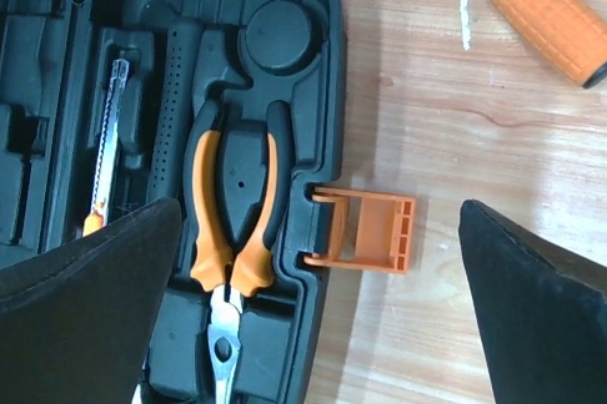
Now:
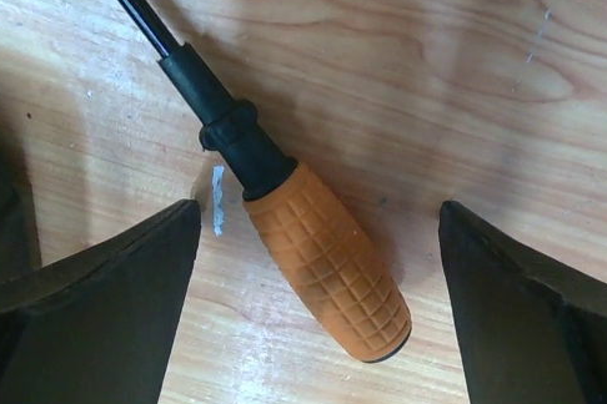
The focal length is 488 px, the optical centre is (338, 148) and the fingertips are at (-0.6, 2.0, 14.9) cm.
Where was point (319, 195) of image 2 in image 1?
out of view
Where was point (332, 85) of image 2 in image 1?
out of view
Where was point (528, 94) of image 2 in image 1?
out of view
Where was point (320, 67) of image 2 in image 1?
out of view
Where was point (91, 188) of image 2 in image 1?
[384, 33]
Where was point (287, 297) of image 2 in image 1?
[523, 95]
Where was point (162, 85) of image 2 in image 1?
out of view
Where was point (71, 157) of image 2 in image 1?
[374, 14]
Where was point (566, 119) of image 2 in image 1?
out of view
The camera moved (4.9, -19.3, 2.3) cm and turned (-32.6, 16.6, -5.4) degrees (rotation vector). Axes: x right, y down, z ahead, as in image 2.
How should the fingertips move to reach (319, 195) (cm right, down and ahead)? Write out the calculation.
Same point in image 1: out of view, so can't triangulate
Depth ≈ 13.0 cm
Right of the camera = (x - centre x) × depth / focal length = (319 - 338) × 13.0 / 488 = -0.5 cm
Down from the camera = (y - centre y) × depth / focal length = (195 - 148) × 13.0 / 488 = 1.3 cm
From the fingertips = (right, down, depth) - fingertips = (-0.5, 1.3, 13.0) - (-0.6, 2.0, 14.9) = (0.1, -0.7, -1.9) cm
Would the fingertips close on that exact spot? no
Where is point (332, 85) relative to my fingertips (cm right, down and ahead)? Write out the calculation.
Same point in image 1: out of view, so can't triangulate
Depth ≈ 13.2 cm
Right of the camera = (x - centre x) × depth / focal length = (332 - 338) × 13.2 / 488 = -0.2 cm
Down from the camera = (y - centre y) × depth / focal length = (85 - 148) × 13.2 / 488 = -1.7 cm
From the fingertips = (right, down, depth) - fingertips = (-0.2, -1.7, 13.2) - (-0.6, 2.0, 14.9) = (0.4, -3.7, -1.7) cm
Would the fingertips close on that exact spot? no
